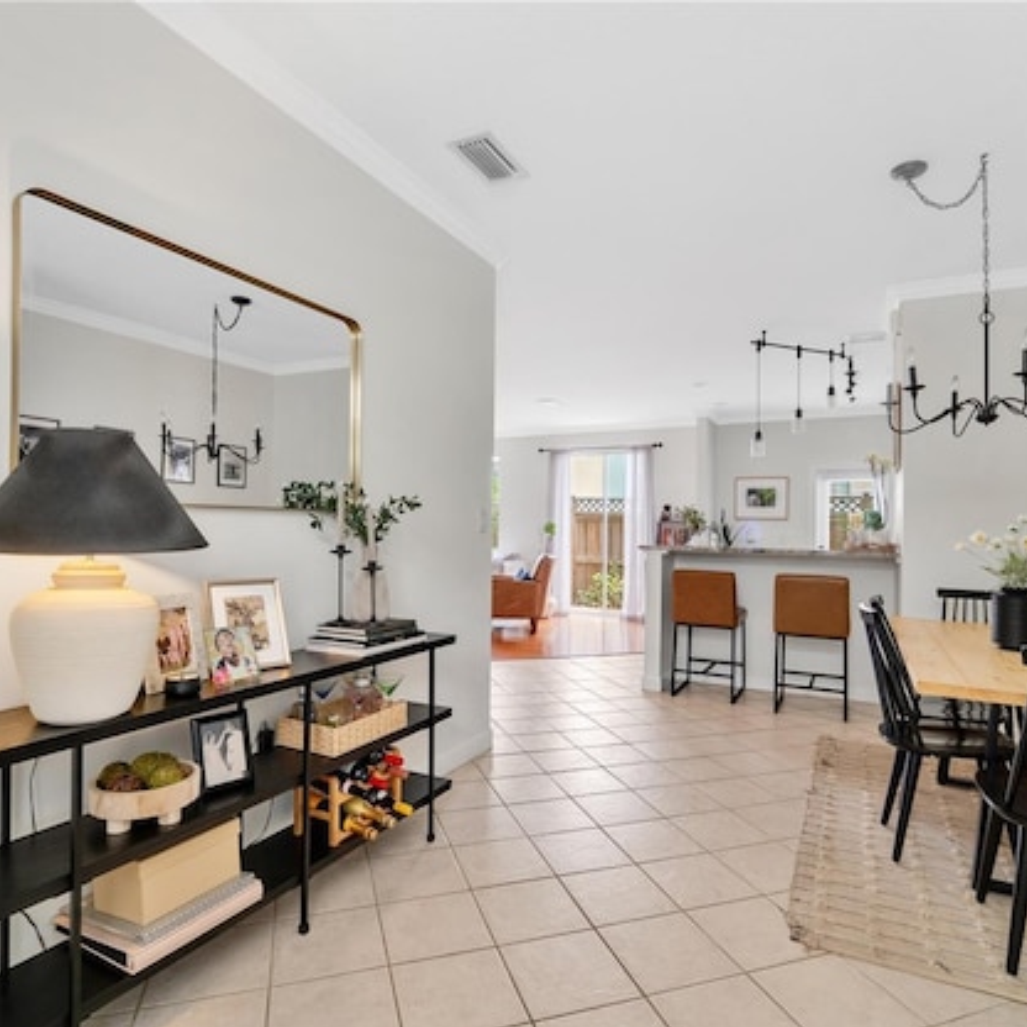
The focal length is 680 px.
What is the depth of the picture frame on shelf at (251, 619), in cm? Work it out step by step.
Edges: (260, 579), (260, 670)
Real size ~ 28.0 cm
Apparent size = 670 - 579 = 91 px
Depth = focal length * real size / apparent size = 680 * 28.0 / 91 = 209.2 cm
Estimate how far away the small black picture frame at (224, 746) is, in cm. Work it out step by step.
Edges: (220, 711), (220, 792)
Real size ~ 23.1 cm
Apparent size = 792 - 711 = 81 px
Depth = focal length * real size / apparent size = 680 * 23.1 / 81 = 193.9 cm
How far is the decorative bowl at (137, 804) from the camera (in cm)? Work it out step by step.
Edges: (89, 810), (200, 786)
Real size ~ 27.3 cm
Apparent size = sqrt((200 - 89)**2 + (810 - 786)**2) = 114 px
Depth = focal length * real size / apparent size = 680 * 27.3 / 114 = 162.8 cm
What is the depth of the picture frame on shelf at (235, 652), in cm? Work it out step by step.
Edges: (229, 627), (229, 684)
Real size ~ 16.1 cm
Apparent size = 684 - 627 = 57 px
Depth = focal length * real size / apparent size = 680 * 16.1 / 57 = 192.1 cm
